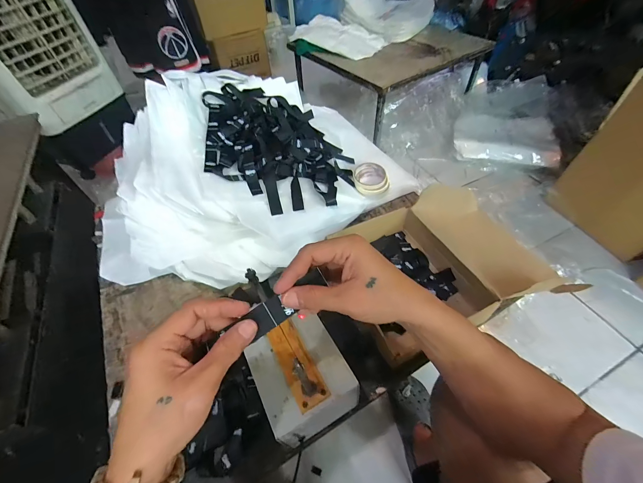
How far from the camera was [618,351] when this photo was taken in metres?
0.861

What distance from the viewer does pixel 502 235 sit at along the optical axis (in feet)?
2.254

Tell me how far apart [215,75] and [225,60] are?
1.430 meters

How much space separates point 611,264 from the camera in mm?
965

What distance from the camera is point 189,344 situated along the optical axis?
0.247 meters

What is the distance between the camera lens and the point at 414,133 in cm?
138.1

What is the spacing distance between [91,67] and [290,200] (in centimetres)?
119.0

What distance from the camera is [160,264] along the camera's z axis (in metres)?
0.551

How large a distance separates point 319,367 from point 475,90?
1.872 m

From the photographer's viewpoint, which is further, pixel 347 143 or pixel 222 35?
pixel 222 35

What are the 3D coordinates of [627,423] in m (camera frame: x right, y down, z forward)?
(0.919, 0.545, 0.834)

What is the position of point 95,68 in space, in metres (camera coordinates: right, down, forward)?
(-0.930, -0.712, 1.141)

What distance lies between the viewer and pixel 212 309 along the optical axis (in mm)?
240

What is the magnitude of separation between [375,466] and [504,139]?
4.632 ft

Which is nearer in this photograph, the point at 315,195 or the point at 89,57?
the point at 315,195

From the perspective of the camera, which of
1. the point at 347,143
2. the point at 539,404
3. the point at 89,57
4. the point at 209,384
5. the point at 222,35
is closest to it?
the point at 209,384

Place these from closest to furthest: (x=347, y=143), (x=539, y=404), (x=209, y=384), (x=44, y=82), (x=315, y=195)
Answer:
1. (x=209, y=384)
2. (x=539, y=404)
3. (x=315, y=195)
4. (x=347, y=143)
5. (x=44, y=82)

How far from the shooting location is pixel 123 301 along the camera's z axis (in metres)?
0.575

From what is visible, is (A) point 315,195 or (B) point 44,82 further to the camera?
(B) point 44,82

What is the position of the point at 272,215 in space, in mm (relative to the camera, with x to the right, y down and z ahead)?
(-103, -55, 584)

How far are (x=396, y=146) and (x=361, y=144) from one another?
629 millimetres

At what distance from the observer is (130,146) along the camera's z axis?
0.714 metres

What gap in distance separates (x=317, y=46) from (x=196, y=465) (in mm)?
1596
